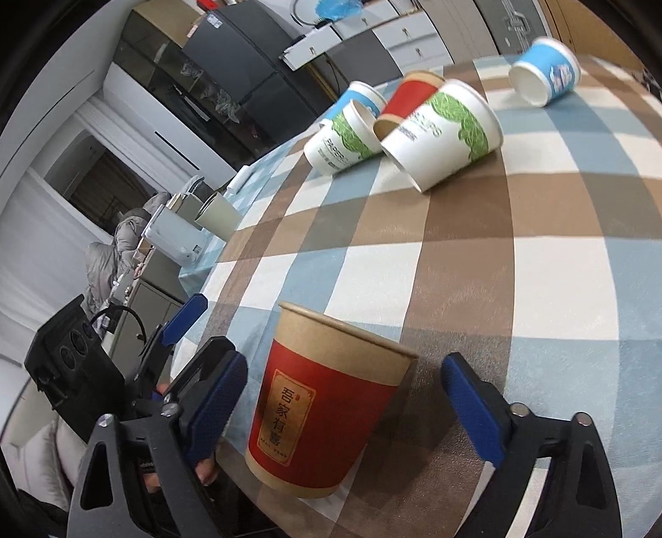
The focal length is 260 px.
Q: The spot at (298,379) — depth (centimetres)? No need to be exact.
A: 9
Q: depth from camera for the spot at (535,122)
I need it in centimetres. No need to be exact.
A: 17
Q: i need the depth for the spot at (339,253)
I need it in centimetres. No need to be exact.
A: 23
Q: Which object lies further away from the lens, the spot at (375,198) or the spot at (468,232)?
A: spot at (375,198)
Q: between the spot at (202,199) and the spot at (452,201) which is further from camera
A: spot at (202,199)
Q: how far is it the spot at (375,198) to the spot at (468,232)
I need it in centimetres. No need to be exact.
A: 11
